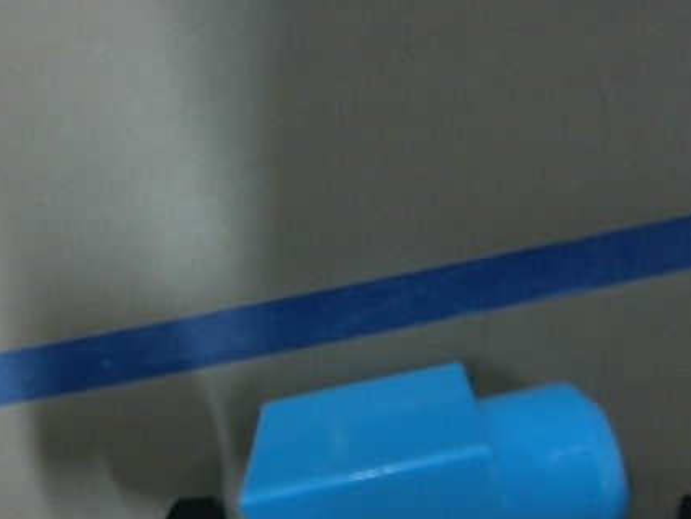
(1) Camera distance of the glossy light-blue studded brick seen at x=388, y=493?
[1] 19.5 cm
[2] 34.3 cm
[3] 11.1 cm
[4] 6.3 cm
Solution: [3]
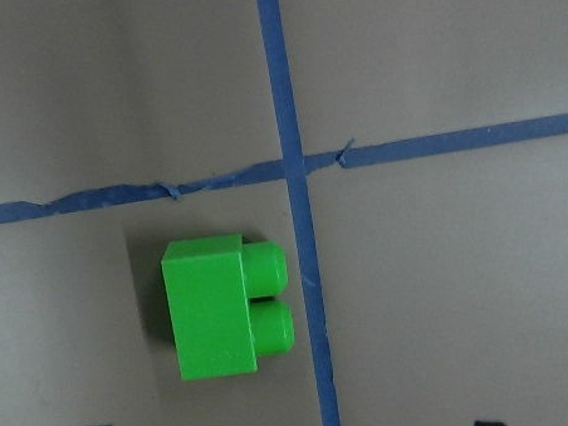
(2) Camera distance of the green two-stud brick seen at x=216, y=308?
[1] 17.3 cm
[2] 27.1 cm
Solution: [2]
